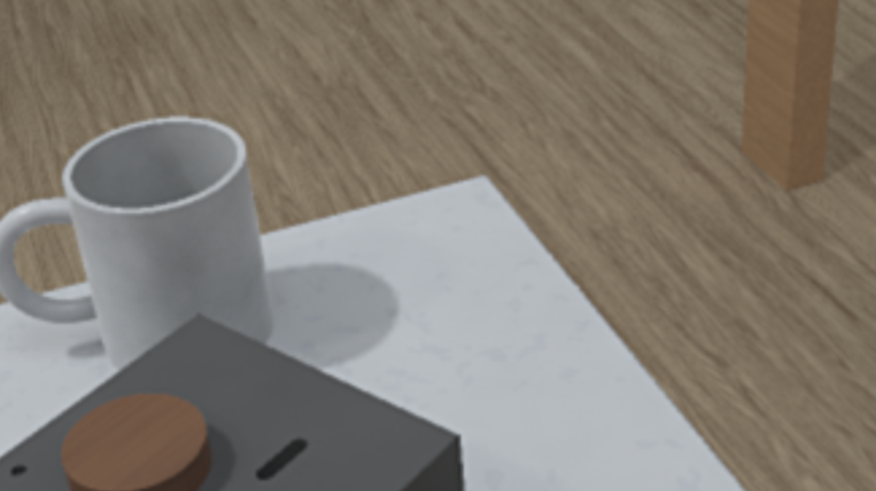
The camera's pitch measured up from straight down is 56°.
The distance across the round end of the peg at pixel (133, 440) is 5cm.
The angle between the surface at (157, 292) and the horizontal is 90°.
